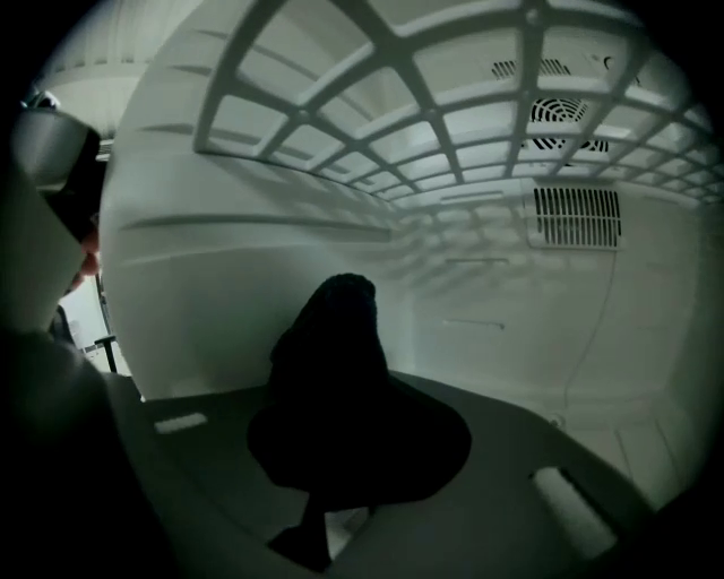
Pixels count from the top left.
> I'm wondering how far the spot at 248,271 is from the spot at 427,215. Answer in millimetres.
Going straight from the spot at 427,215 to the spot at 248,271 covers 158 millimeters.
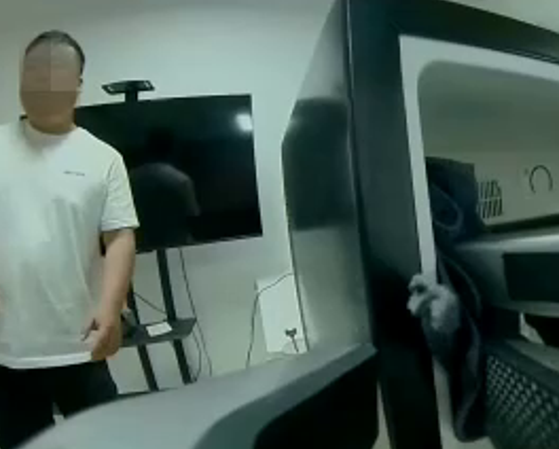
> I'm wondering how far the spot at 371,24 is from the spot at 267,94. Answer in millimetres.
Going straight from the spot at 267,94 to the spot at 371,24 covers 2132 millimeters.
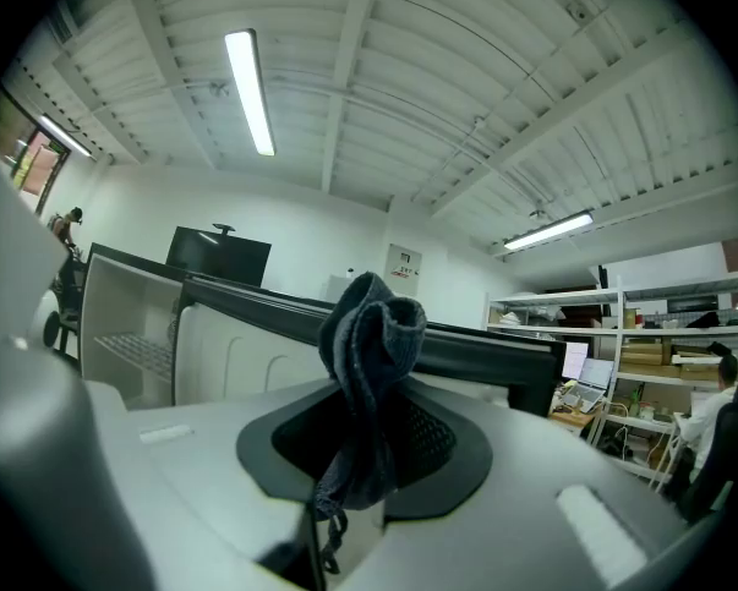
> I'm wondering how far the spot at 377,185 is from the spot at 346,253. Answer in millimetres.
Going straight from the spot at 346,253 to the spot at 377,185 covers 1027 millimeters.
